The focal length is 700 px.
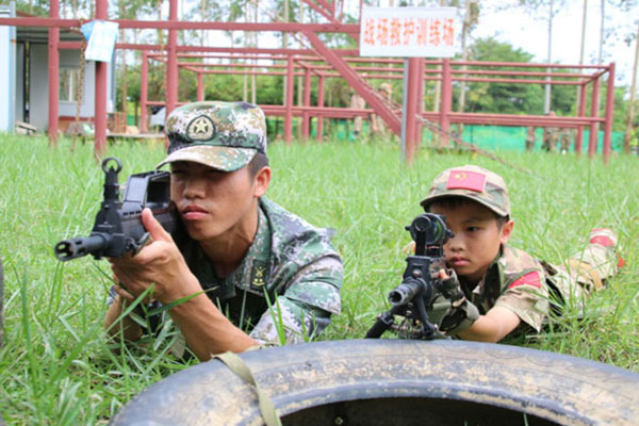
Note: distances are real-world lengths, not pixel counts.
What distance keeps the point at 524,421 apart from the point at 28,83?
1694 cm

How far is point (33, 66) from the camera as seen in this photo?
16.2 meters

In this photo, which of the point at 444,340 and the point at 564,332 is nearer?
the point at 444,340

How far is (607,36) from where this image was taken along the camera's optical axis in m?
27.5

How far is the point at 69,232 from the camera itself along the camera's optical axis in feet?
8.90

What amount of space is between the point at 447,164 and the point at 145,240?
427 cm

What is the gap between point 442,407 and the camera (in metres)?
1.33

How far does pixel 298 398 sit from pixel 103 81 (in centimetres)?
391

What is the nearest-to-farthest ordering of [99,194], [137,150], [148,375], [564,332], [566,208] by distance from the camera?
[148,375] → [564,332] → [99,194] → [566,208] → [137,150]

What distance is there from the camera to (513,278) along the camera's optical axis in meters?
2.06

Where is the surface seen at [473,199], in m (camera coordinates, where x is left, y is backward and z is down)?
(-0.44, -2.01, -0.04)

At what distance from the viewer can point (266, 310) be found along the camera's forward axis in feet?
6.40

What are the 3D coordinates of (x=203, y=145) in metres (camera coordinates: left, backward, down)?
(0.29, -1.77, -0.17)

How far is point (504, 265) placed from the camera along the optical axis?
2.09 metres

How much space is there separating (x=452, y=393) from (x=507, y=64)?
239 inches

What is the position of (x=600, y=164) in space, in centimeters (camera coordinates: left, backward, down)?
(-275, -691, -48)

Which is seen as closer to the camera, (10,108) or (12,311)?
(12,311)

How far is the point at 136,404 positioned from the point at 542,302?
134cm

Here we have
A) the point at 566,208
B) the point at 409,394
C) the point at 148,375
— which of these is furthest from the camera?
the point at 566,208

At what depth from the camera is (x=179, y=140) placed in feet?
6.04

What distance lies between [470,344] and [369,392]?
0.96 feet

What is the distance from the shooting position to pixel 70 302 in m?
2.00

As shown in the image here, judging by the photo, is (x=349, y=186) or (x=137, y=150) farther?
(x=137, y=150)
